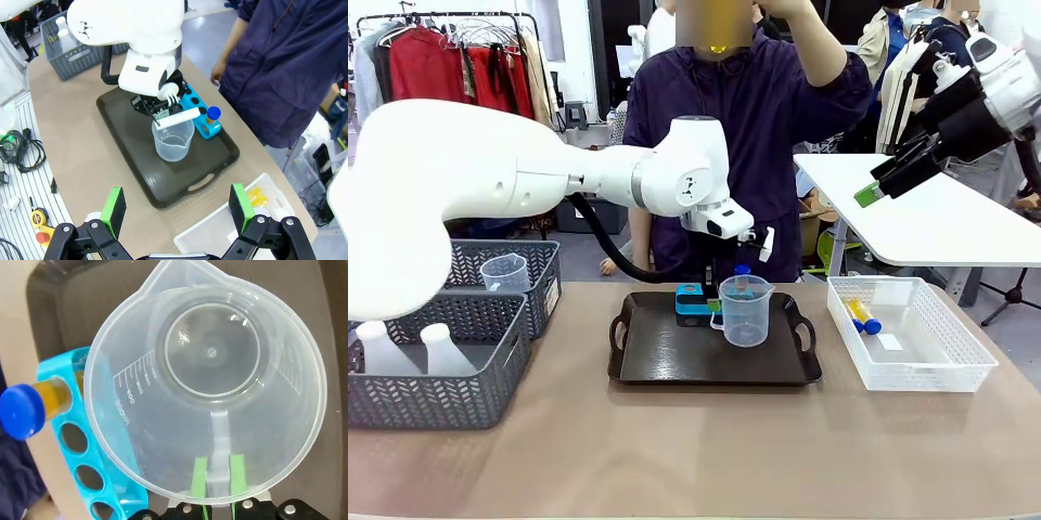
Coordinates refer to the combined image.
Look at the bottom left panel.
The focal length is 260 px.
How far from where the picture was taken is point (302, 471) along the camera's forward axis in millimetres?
235

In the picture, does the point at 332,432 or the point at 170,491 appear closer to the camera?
the point at 170,491

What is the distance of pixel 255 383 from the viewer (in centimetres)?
19.8

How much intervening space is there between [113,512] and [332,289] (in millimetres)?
281

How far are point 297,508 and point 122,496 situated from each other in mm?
169

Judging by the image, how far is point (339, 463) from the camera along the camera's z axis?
225 mm

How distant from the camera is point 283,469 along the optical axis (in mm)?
102

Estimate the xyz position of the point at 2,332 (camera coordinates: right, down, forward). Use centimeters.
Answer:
(-20.7, -7.0, 26.6)

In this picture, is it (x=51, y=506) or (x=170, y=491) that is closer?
(x=170, y=491)

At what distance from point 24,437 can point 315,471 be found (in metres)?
0.26

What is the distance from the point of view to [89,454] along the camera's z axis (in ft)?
0.67

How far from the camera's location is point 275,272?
19.8cm

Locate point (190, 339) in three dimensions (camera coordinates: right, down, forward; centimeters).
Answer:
(1.2, -3.9, 20.5)

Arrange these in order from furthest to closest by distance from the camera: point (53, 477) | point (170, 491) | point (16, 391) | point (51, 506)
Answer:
point (51, 506) → point (53, 477) → point (16, 391) → point (170, 491)

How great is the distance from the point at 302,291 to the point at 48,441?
31.1cm

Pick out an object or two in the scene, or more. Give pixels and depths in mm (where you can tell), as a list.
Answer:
- clear graduated measuring beaker [206, 369]
- turquoise rack [87, 474]: 215 mm
- blue cap [27, 409]: 142 mm

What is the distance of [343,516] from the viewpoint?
0.23 meters

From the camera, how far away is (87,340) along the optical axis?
0.24 m
